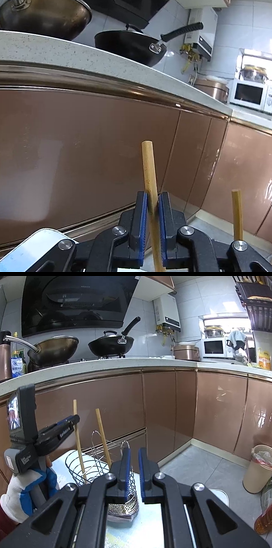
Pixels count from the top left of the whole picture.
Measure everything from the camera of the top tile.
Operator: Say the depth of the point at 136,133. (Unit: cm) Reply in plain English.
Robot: Close to 41.9 cm.
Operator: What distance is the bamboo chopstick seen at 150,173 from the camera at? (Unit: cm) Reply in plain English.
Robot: Somewhere near 12.4 cm.
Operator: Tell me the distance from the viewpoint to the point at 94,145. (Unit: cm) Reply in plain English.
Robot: Close to 34.2 cm.
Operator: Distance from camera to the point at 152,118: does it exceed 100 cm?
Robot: No.
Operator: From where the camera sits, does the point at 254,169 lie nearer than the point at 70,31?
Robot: No.
